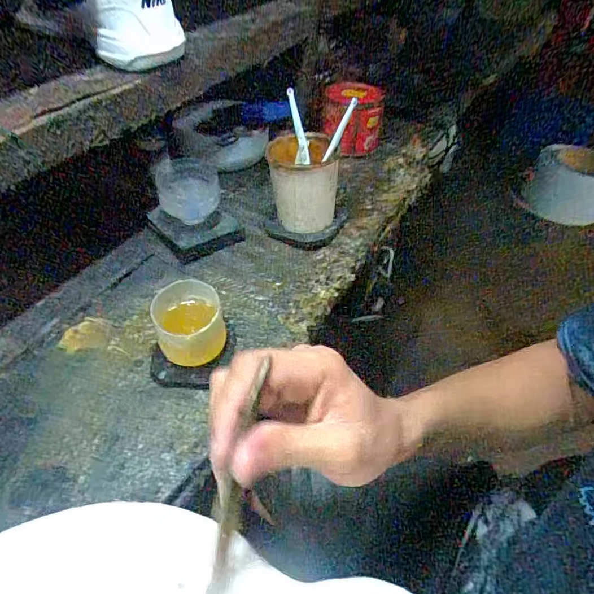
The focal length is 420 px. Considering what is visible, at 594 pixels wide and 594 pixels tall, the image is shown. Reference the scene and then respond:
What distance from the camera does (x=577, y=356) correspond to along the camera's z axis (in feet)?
1.197

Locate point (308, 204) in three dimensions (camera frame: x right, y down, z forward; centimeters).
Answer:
(1.5, -12.1, 55.3)

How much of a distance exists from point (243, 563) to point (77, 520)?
8.9 cm

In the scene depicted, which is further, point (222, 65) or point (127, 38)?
point (222, 65)

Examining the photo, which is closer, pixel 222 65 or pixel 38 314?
pixel 38 314

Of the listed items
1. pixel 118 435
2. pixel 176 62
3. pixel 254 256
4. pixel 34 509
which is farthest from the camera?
pixel 254 256

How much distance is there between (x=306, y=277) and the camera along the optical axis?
53.1 cm

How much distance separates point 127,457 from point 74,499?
0.049m

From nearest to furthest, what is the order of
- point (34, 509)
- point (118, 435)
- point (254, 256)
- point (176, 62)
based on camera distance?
point (34, 509), point (118, 435), point (176, 62), point (254, 256)

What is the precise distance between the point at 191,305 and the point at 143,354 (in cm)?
7.7

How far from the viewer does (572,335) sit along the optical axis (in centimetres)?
37.7

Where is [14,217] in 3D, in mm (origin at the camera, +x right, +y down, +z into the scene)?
(-275, -78, 413)

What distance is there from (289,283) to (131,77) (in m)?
0.277

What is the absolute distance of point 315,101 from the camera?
27.63 inches

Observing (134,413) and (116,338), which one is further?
(116,338)

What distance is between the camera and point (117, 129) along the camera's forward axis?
0.428 m

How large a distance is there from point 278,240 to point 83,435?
32.4 cm

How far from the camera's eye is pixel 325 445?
0.224 m

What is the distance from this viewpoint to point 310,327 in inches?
19.07

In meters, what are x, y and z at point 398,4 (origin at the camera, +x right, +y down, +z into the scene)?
(0.107, -0.310, 0.448)

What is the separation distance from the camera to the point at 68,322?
47.4 centimetres

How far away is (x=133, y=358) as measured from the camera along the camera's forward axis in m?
0.449

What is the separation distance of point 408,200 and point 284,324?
0.318 metres
